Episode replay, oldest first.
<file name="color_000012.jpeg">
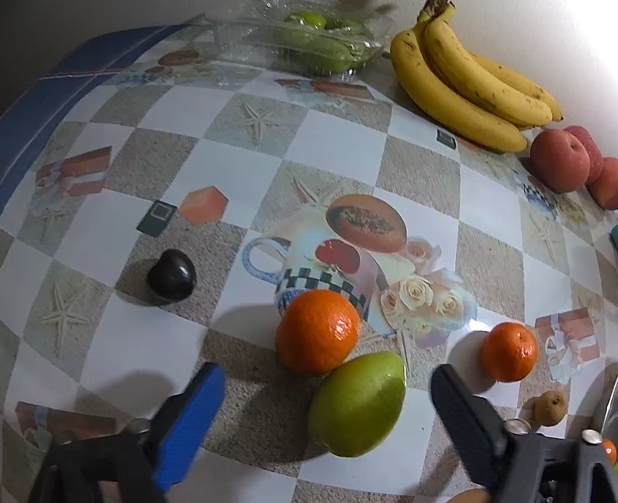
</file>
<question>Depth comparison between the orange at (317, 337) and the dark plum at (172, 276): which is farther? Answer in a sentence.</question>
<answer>The dark plum is more distant.</answer>
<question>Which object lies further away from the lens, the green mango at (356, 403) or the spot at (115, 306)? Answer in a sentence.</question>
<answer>The spot at (115, 306) sits farther back.</answer>
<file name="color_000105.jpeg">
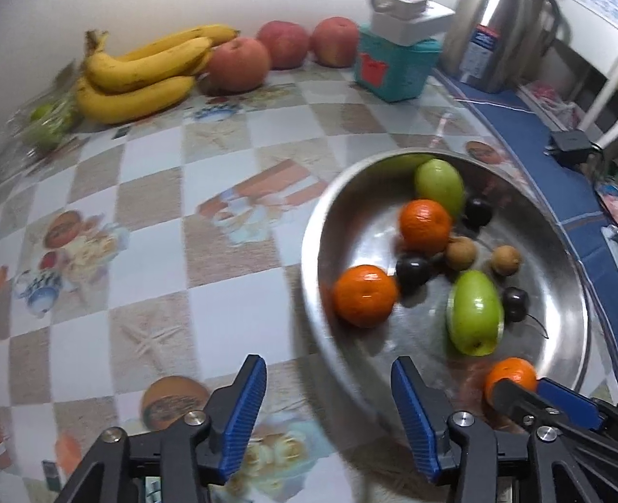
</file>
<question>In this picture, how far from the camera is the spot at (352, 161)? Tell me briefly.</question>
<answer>About 25.1 centimeters from the camera.</answer>
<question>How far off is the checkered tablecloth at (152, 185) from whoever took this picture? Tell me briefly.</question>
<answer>Close to 23.1 centimeters.</answer>
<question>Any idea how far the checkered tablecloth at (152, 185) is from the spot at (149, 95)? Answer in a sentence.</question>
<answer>That's roughly 13.4 centimeters.</answer>
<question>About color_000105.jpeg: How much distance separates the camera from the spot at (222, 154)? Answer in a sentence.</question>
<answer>Its depth is about 25.0 centimeters.</answer>
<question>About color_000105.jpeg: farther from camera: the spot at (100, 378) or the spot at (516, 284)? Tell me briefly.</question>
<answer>Probably the spot at (516, 284).</answer>
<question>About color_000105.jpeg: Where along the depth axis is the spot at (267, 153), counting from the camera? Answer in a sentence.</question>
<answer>I'd estimate 25.1 centimeters.</answer>
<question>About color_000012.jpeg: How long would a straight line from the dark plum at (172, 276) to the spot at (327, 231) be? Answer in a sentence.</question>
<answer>It's about 9.3 centimeters.</answer>
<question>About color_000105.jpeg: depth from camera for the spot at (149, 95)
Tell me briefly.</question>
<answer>Maybe 26.7 centimeters.</answer>
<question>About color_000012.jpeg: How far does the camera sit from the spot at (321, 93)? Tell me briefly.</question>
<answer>Roughly 24.5 centimeters from the viewpoint.</answer>
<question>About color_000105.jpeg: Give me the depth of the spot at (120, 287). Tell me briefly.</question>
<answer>Close to 18.4 centimeters.</answer>
